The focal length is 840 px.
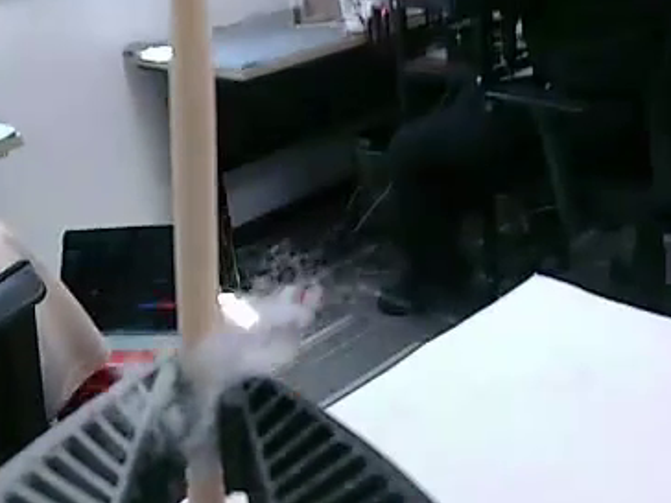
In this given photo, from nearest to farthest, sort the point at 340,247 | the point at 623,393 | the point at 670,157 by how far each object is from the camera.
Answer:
1. the point at 623,393
2. the point at 670,157
3. the point at 340,247

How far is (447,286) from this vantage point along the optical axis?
204.4 centimetres

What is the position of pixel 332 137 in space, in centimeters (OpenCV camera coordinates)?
(-0.7, -33.1, 242.3)

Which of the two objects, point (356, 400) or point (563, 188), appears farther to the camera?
point (563, 188)

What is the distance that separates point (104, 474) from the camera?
0.10 m

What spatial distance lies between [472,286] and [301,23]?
2.591 feet

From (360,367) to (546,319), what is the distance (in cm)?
122.4

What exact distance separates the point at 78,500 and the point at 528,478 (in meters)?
0.46

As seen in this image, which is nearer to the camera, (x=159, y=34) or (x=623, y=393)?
(x=623, y=393)

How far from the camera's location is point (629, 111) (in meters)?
1.57

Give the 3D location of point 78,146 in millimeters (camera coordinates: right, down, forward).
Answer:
(-654, -267, 2062)

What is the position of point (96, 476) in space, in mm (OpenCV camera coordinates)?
(-29, 28, 101)

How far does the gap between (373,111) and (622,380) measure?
1.94 meters

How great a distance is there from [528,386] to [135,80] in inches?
68.44

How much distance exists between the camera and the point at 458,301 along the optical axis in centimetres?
206.3

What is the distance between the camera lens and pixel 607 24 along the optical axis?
1513mm

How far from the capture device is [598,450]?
54.2 centimetres

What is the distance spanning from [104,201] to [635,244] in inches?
50.17

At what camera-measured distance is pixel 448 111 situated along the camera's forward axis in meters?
1.83

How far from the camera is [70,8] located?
1.95 m

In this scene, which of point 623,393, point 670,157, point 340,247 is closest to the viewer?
point 623,393

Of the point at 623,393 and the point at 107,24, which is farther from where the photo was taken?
the point at 107,24

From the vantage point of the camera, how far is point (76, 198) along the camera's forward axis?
6.893 ft
